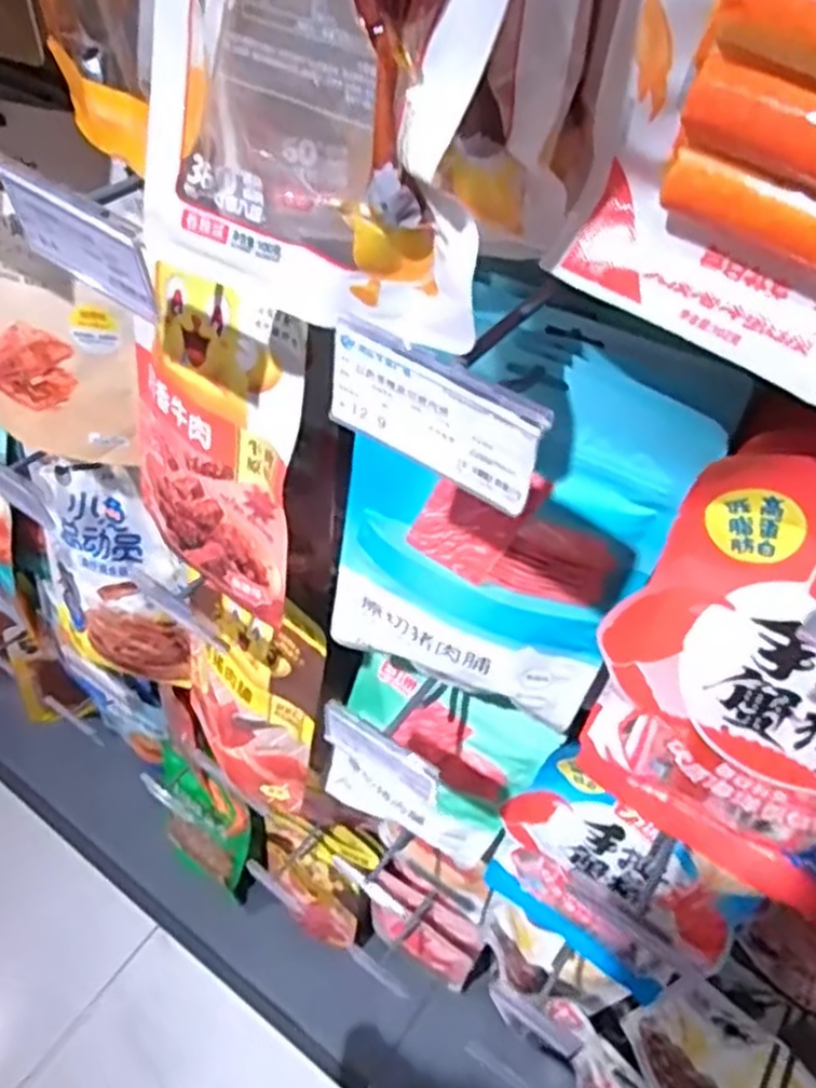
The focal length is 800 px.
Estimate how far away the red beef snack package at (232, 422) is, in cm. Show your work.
Opposite edges: (159, 262), (275, 625)
True span ≈ 22.8 cm
Span in pixels = √((275 − 159)² + (625 − 262)²) = 381 px
Distance from the camera = focal length × true span ÷ span in pixels = 800 × 22.8 ÷ 381 = 47.9 cm
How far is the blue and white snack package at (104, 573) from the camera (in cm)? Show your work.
Opposite edges: (101, 466), (147, 680)
True span ≈ 21.1 cm
Span in pixels = √((147 − 101)² + (680 − 466)²) = 219 px
Distance from the camera = focal length × true span ÷ span in pixels = 800 × 21.1 ÷ 219 = 77.1 cm
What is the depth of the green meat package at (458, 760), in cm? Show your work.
Opposite edges: (332, 708), (508, 800)
True span ≈ 16.6 cm
Span in pixels = √((508 − 332)² + (800 − 708)²) = 199 px
Distance from the camera = focal length × true span ÷ span in pixels = 800 × 16.6 ÷ 199 = 66.7 cm
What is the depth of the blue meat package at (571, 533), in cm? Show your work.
Opposite edges: (592, 317), (437, 677)
True span ≈ 21.2 cm
Span in pixels = √((592 − 437)² + (677 − 317)²) = 392 px
Distance from the camera = focal length × true span ÷ span in pixels = 800 × 21.2 ÷ 392 = 43.3 cm
